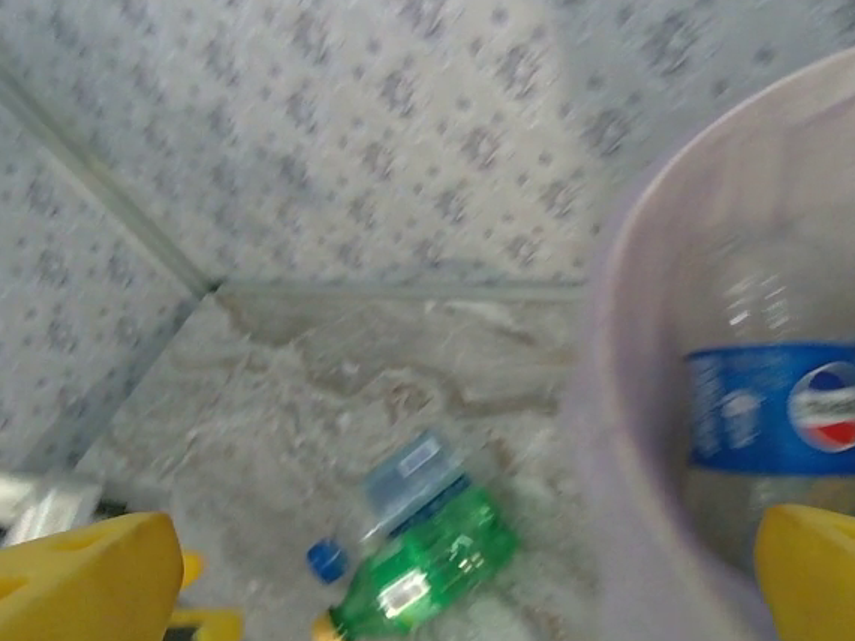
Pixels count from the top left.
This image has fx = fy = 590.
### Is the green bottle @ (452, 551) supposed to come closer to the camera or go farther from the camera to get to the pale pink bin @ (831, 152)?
closer

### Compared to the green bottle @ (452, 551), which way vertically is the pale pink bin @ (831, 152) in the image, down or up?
up

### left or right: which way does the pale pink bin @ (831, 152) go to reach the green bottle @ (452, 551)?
left

